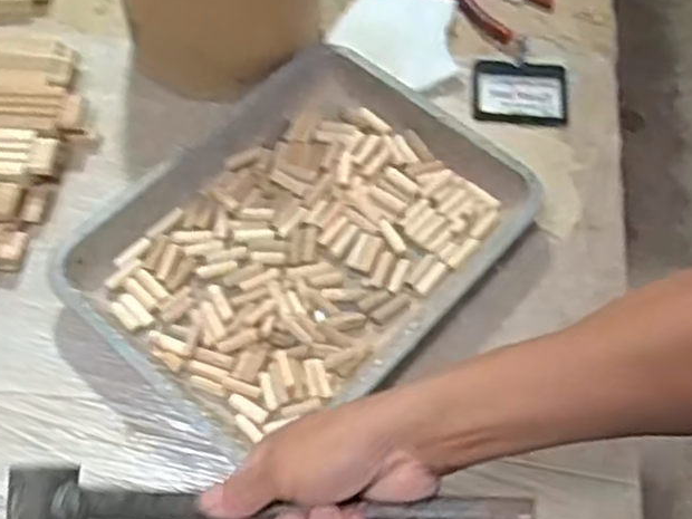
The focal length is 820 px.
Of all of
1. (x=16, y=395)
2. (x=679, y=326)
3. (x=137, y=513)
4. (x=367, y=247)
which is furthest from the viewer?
(x=367, y=247)

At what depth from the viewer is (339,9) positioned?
94.3cm

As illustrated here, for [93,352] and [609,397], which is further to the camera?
[93,352]

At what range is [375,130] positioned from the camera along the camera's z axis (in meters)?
0.84

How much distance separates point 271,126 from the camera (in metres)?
0.84

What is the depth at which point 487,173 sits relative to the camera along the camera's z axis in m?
0.81

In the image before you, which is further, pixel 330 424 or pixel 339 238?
pixel 339 238

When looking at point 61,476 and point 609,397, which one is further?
point 61,476

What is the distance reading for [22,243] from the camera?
0.76 meters

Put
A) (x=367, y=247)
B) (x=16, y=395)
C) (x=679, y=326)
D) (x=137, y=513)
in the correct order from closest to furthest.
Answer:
(x=679, y=326) < (x=137, y=513) < (x=16, y=395) < (x=367, y=247)

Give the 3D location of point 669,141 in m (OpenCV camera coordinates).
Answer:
(0.703, -0.258, 1.831)

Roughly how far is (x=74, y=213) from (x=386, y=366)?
34.9cm

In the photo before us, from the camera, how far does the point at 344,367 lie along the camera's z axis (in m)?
0.71

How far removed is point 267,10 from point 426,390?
45.1cm

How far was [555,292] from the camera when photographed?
788mm

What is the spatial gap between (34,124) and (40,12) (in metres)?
0.20

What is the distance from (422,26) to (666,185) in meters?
1.04

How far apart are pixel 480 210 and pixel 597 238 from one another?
0.385 ft

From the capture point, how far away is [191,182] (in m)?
0.79

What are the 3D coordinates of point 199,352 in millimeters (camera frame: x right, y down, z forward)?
(-128, 81, 712)

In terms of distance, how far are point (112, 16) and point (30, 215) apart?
0.28m

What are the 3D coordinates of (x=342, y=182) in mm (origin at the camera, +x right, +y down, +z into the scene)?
(-4, -75, 805)

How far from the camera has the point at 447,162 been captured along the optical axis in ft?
2.70
